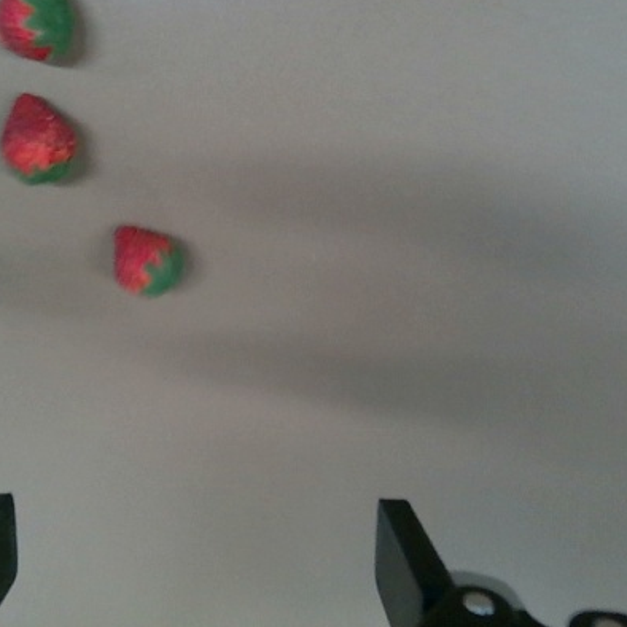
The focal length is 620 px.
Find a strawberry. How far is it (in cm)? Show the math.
Pixel: (38, 139)
Edges: (9, 115), (65, 171)
Apparent size = √((65 - 9)² + (171 - 115)²) = 79 px
Real size ≈ 3.3 cm
Depth = focal length · real size / apparent size = 620 · 3.3 / 79 = 25.9 cm
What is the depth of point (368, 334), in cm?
32.7
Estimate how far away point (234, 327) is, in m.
0.326
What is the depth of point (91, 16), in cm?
26.7
